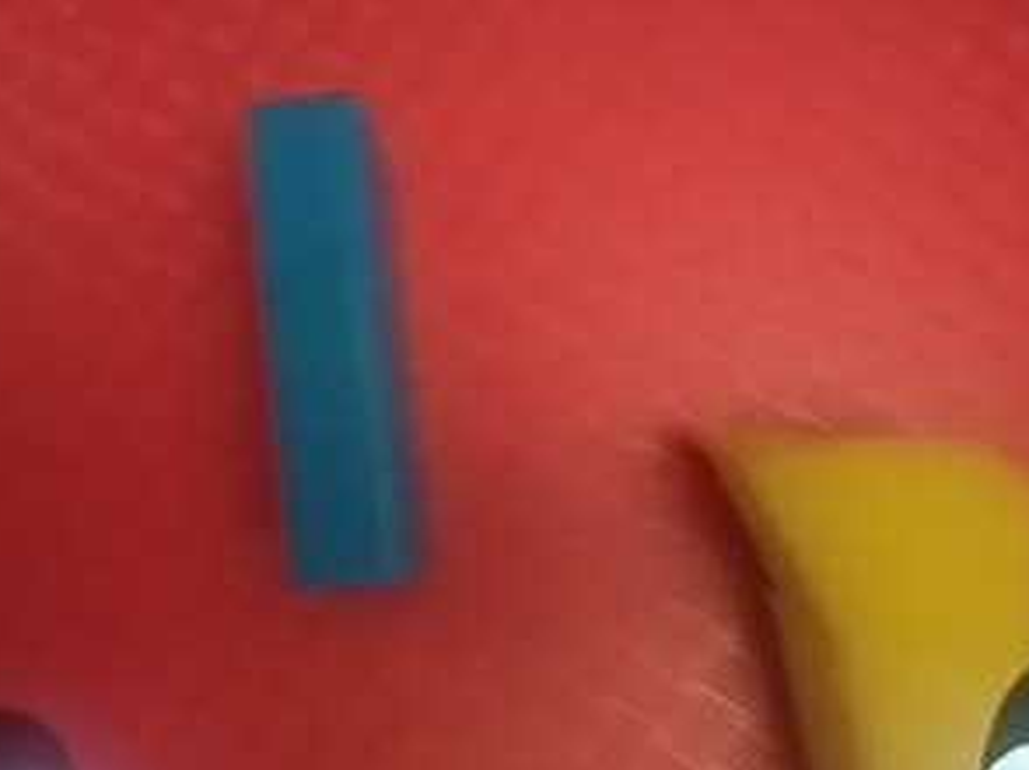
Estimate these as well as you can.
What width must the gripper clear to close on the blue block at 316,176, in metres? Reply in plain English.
The span of the blue block at 316,176 from edge to edge is 0.016 metres.

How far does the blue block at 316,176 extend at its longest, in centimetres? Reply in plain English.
Along its longest axis, the blue block at 316,176 measures 6.2 centimetres.

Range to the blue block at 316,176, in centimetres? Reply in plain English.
The camera sees the blue block at 316,176 at a depth of 14.8 centimetres.

